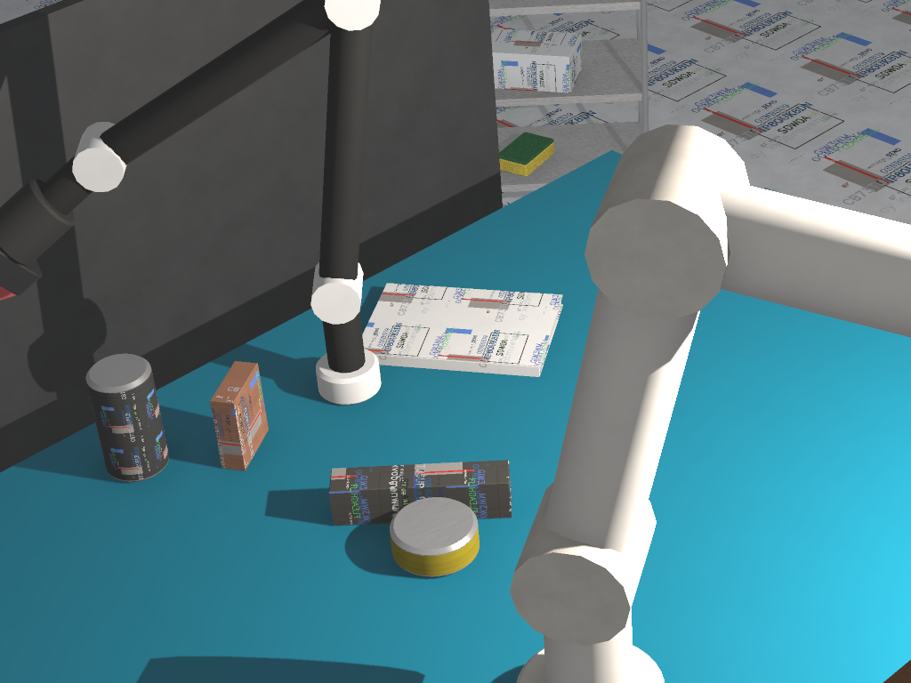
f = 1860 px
(1) If you measured straight from the box located at (x=416, y=483) to the can located at (x=127, y=417) with a ruler, what would you get? Use meters.
Solution: 0.30 m.
(2) What's the range from the camera to the spot at pixel (x=368, y=271)? Use meters.
Solution: 2.57 m.
(3) closest to cam between the spot at pixel (x=716, y=621) and the book located at (x=463, y=329)?
Solution: The spot at pixel (x=716, y=621).
(4) Depth of the spot at pixel (x=261, y=25) from the viewer? Use meters.
Solution: 2.27 m.
(5) The box located at (x=416, y=483) is how far from the camera? Use meters.
Solution: 1.82 m.
(6) Where along the depth axis is the can located at (x=127, y=417), counting from the camera? Use meters.
Solution: 1.88 m.
(7) Tell me how far into the scene the spot at pixel (x=898, y=368) sits, measured from the camera. Use meters.
Solution: 2.00 m.
